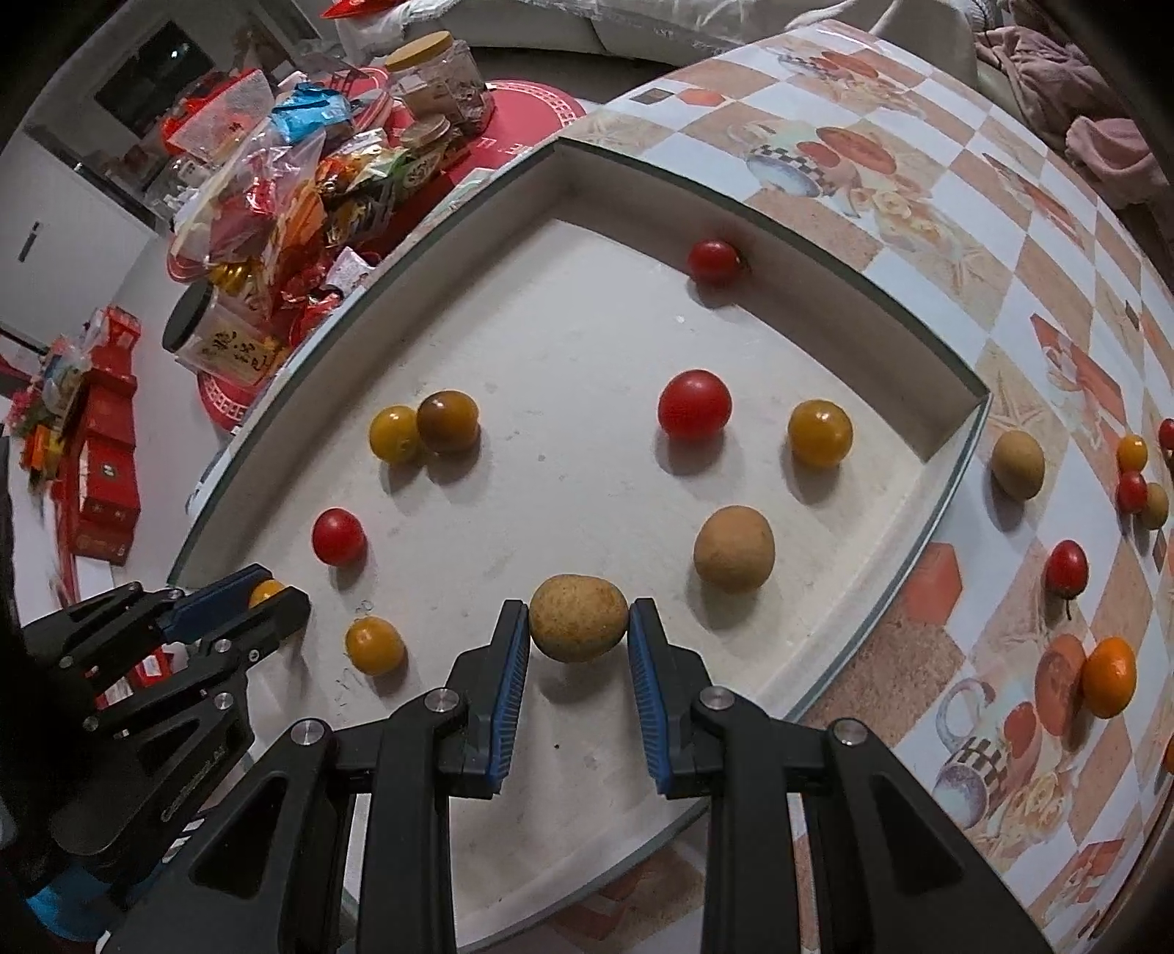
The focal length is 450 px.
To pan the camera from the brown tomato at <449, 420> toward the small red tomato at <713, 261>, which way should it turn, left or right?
Right.
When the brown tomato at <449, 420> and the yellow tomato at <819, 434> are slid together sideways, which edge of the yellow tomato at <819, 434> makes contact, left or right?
Left.
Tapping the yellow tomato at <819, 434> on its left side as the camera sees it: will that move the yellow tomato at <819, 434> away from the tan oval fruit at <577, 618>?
Yes.
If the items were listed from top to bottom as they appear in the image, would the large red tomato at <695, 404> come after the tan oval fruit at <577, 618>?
No.
